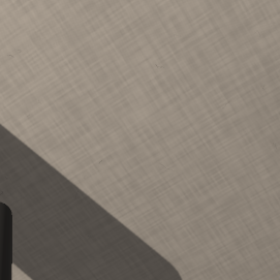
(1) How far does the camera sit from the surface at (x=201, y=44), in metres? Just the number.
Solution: 0.297
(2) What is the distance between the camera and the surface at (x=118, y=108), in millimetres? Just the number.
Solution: 303
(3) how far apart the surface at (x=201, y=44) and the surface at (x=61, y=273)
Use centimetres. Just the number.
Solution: 16.0
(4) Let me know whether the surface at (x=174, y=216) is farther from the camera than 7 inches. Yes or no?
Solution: Yes
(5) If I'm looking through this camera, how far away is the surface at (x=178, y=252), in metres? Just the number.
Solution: 0.353
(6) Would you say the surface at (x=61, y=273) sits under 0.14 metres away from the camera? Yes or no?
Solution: No
